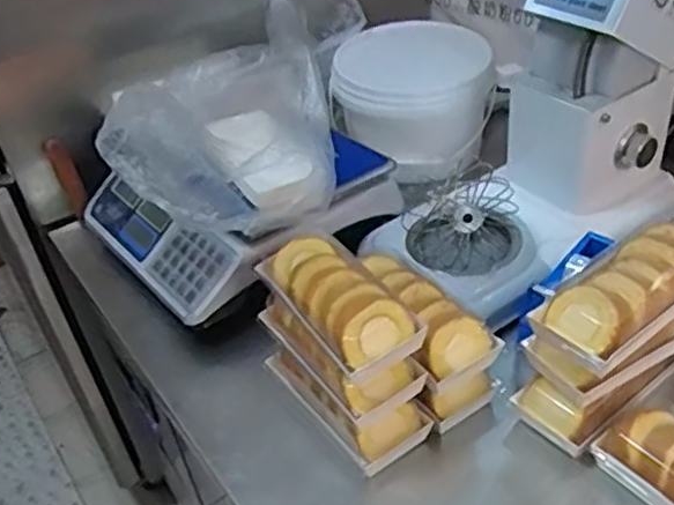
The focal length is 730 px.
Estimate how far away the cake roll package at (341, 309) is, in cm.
70.4
